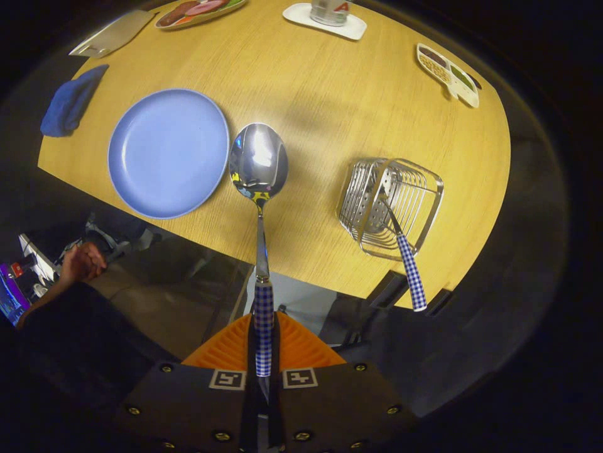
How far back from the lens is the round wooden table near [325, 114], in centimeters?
Roughly 22.3 cm.
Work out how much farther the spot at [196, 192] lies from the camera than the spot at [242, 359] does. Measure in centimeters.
The spot at [196, 192] is farther by 15.6 cm.
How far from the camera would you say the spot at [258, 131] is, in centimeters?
13.5 cm.
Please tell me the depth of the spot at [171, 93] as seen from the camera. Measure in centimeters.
17.3 cm.
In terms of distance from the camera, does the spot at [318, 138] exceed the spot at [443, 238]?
no
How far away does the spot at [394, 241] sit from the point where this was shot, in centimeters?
That's 27.9 cm.
